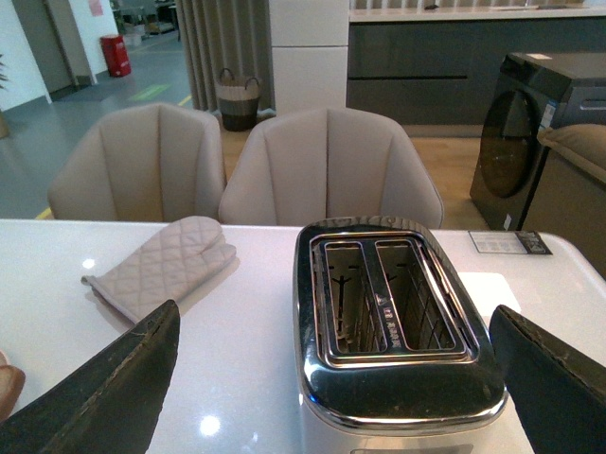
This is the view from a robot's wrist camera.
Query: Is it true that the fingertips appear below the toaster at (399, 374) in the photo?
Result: No
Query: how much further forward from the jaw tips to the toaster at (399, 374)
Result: 10.2cm
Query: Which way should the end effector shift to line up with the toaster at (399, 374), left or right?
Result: Right
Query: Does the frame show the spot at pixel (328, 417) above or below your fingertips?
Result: Below
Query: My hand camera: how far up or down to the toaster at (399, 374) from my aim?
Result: 14.9cm down
